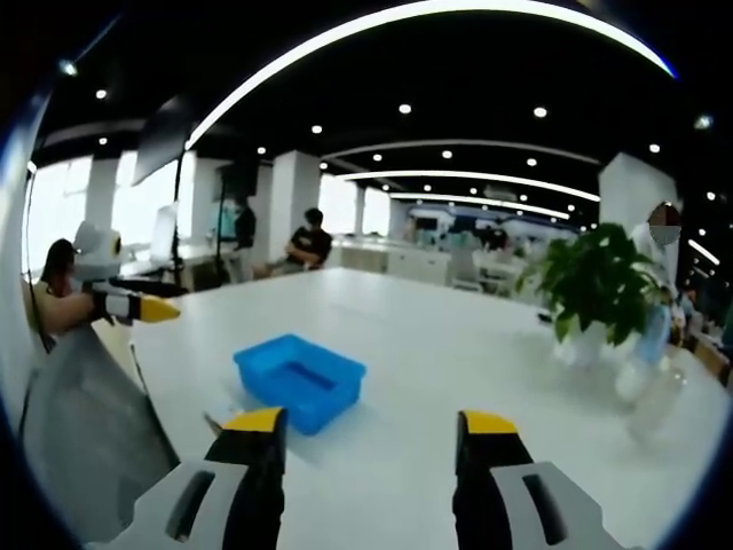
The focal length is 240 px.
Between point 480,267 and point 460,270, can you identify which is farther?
point 480,267

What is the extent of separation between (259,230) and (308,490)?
4.516 m

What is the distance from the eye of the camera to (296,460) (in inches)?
8.39

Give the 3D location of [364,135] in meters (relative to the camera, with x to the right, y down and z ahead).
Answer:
(-0.070, -2.393, 3.132)

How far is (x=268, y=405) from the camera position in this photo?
0.291 metres

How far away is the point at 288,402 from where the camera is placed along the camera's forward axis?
0.254m

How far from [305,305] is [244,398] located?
0.445m

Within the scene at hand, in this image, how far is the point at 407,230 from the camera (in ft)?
16.847

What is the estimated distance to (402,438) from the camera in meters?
0.262

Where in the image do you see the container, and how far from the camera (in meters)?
(301, 379), 0.361 meters

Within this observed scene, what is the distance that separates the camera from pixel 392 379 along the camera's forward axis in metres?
0.390

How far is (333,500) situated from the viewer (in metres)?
0.169

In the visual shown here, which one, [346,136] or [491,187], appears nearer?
[346,136]

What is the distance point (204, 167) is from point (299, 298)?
12.876 feet

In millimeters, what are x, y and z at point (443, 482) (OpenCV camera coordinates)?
(80, 203, 191)

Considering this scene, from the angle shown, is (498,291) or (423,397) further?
(498,291)

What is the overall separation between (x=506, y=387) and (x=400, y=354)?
0.732 ft

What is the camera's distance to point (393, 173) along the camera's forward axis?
14.769ft
